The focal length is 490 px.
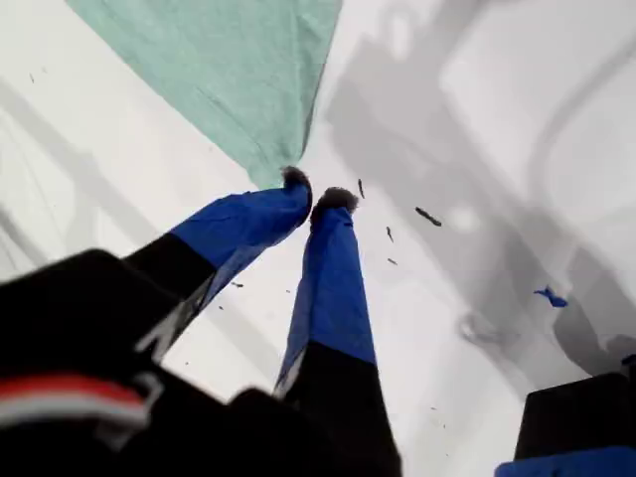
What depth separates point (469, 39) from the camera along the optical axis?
7.24 inches

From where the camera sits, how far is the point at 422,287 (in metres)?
0.251

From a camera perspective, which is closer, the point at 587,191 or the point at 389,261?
the point at 587,191

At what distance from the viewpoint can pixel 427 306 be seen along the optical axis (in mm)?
254

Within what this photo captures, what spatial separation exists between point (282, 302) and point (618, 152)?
0.675 feet

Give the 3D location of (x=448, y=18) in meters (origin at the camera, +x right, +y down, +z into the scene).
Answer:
(0.050, -0.084, 0.186)

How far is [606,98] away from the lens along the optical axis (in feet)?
0.544

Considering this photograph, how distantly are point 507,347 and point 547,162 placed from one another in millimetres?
95

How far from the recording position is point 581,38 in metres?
0.163

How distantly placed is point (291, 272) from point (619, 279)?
0.569ft

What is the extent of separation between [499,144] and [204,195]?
0.196 meters

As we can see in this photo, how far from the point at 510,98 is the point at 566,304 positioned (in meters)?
0.089

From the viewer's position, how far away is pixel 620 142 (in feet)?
0.553

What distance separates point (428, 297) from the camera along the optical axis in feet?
0.824

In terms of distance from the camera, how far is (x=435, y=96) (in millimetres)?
204

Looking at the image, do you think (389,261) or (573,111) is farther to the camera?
(389,261)

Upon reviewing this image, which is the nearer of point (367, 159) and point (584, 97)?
point (584, 97)

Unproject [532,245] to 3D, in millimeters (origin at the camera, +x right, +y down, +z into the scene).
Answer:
(90, 3, 203)

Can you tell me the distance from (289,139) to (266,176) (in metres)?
0.030

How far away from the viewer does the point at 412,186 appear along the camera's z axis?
0.750ft

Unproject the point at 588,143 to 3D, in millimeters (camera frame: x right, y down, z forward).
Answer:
(97, -34, 174)
